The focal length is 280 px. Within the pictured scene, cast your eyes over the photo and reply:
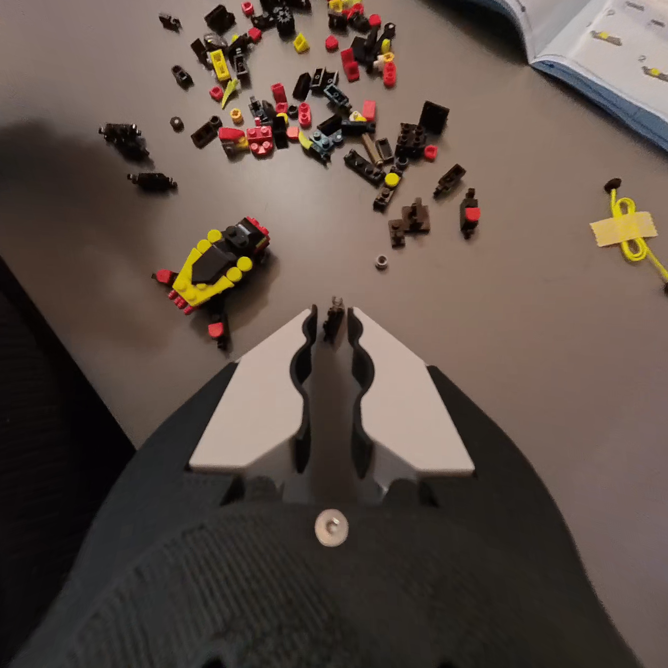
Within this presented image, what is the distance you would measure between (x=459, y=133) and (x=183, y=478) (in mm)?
231

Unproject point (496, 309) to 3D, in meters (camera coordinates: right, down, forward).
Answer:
(0.094, -0.014, 0.162)

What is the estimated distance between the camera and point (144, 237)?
180mm

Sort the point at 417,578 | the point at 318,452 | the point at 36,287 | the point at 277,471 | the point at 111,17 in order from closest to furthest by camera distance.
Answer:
the point at 417,578
the point at 277,471
the point at 318,452
the point at 36,287
the point at 111,17

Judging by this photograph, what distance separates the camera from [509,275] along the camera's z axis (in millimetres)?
165

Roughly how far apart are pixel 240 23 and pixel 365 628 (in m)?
0.322

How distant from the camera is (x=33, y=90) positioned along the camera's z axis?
0.203m

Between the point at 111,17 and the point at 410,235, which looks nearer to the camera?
the point at 410,235

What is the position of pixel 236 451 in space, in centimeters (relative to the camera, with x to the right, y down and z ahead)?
(-2.3, 2.8, 6.7)

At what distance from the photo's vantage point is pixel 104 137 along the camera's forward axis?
19.1 centimetres

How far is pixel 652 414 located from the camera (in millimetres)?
148

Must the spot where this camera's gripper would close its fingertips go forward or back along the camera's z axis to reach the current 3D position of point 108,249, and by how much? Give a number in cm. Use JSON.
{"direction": "forward", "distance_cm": 2.8}

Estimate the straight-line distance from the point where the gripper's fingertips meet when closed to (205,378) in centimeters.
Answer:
8.6

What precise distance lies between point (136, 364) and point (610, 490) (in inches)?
10.55

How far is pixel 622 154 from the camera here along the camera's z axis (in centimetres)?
17.3

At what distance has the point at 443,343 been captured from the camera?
16.1cm

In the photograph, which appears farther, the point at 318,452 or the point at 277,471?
the point at 318,452

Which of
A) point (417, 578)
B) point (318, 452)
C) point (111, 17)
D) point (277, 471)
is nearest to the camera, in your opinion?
point (417, 578)

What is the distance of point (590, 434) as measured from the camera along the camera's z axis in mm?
149

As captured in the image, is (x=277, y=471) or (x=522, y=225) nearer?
(x=277, y=471)

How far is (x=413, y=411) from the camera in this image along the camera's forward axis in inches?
3.04

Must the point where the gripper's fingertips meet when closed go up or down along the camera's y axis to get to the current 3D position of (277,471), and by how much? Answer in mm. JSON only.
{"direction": "down", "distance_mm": 48}

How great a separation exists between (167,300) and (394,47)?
23.0cm

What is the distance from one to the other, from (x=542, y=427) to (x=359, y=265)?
5.30 inches

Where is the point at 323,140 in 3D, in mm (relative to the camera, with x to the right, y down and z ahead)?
(-7, -124, 180)

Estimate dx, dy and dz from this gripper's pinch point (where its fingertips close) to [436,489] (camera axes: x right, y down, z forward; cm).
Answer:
(2.2, 4.8, -9.3)

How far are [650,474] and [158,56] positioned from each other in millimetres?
402
